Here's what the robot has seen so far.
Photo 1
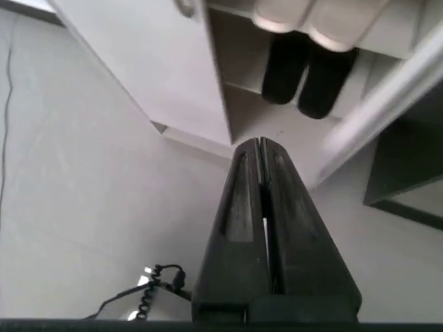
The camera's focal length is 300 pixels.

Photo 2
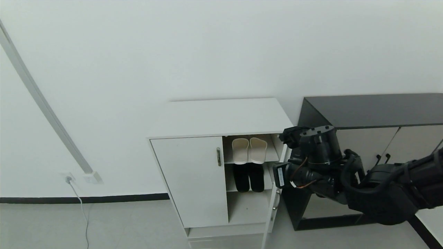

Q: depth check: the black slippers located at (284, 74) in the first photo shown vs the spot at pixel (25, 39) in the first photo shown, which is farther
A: The spot at pixel (25, 39) in the first photo shown.
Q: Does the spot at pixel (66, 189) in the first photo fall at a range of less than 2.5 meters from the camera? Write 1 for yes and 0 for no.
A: 1
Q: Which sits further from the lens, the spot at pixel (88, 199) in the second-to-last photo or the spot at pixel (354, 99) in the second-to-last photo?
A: The spot at pixel (88, 199) in the second-to-last photo.
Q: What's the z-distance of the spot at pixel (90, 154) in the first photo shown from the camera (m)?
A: 1.22 meters.
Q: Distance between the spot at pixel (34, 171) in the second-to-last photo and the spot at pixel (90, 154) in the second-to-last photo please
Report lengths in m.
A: 0.25 meters.
